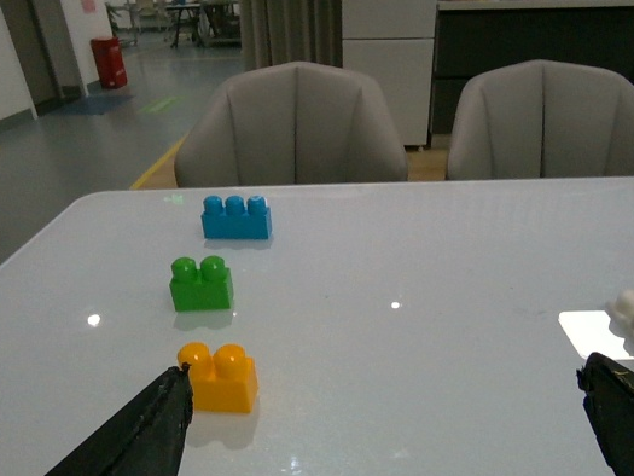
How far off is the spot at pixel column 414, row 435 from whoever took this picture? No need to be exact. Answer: 39 centimetres
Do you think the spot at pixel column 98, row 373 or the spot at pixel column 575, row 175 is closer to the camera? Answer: the spot at pixel column 98, row 373
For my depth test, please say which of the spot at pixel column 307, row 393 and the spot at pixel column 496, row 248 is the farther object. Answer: the spot at pixel column 496, row 248
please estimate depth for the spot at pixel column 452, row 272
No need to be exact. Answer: 61 centimetres
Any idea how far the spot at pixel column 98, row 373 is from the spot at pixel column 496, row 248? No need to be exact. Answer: 52 centimetres
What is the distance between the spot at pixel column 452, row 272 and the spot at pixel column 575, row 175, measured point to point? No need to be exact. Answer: 55 centimetres
